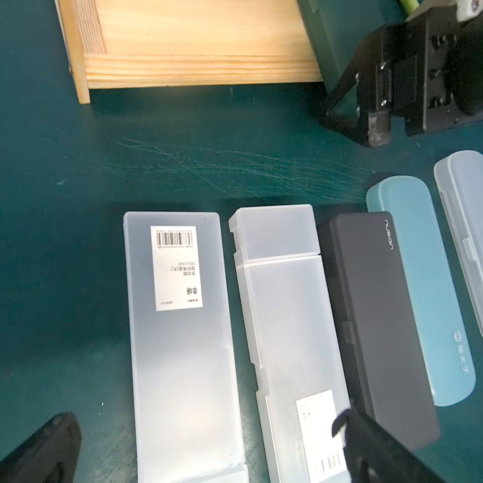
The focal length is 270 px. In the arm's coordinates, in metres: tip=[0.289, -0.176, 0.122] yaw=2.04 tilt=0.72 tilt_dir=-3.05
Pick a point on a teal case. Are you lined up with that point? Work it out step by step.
Teal case: pixel (399, 195)
Spot straight below the gripper: (171, 363)
Error right in the image ≈ 0.228 m
Error up in the image ≈ 0.138 m
Image right, in the arm's axes = (cos(yaw), sin(yaw)) = (cos(2.04), sin(2.04)) = (-0.452, 0.892)
Image up, in the arm's axes = (-sin(yaw), cos(yaw)) = (-0.892, -0.452)
Move = error right * image right + error up * image up = 0.228 * (-0.452, 0.892) + 0.138 * (-0.892, -0.452) = (-0.226, 0.141) m
New position = tip + move = (0.289, -0.176) + (-0.226, 0.141) = (0.063, -0.035) m
Distance to move = sqrt((-0.226)^2 + 0.141^2) = 0.266 m
Lined up (within 0.02 m)? 0.266 >= 0.02, so no
